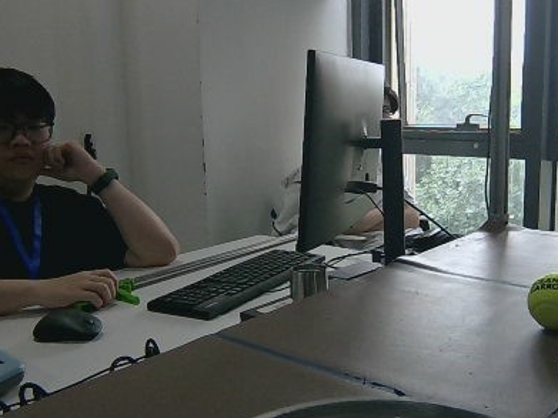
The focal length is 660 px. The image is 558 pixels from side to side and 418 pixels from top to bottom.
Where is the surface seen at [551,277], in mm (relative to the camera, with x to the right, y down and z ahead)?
(320, 81, 756)

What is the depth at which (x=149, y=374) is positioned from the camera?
0.691 m

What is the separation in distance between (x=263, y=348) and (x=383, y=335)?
142mm

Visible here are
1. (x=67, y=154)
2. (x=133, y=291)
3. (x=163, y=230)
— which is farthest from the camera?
(x=163, y=230)

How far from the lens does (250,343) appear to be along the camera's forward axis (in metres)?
0.770

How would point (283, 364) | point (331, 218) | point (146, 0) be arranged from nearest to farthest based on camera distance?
point (283, 364), point (331, 218), point (146, 0)

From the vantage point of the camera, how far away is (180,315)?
1185 millimetres

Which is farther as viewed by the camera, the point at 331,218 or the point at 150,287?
the point at 150,287

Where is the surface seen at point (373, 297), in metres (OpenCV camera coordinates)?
(0.133, 0.125, 0.927)

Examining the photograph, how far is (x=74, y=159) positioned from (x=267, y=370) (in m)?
0.907

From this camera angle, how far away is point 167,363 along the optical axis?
719 millimetres

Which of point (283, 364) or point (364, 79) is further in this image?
point (364, 79)

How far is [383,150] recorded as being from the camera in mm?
1234

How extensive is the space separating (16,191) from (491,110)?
997 millimetres

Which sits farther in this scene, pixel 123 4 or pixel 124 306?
pixel 123 4

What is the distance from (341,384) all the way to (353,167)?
64.4cm

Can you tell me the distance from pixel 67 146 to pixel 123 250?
27.0cm

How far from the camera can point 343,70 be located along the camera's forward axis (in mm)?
1138

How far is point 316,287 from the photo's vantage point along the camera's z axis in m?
0.991

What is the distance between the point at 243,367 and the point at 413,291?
337mm

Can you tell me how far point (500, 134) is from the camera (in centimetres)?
134.7

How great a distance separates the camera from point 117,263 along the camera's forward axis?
154.9 cm

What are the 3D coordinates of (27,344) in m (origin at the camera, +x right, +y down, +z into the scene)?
(-0.391, 0.213, 1.077)
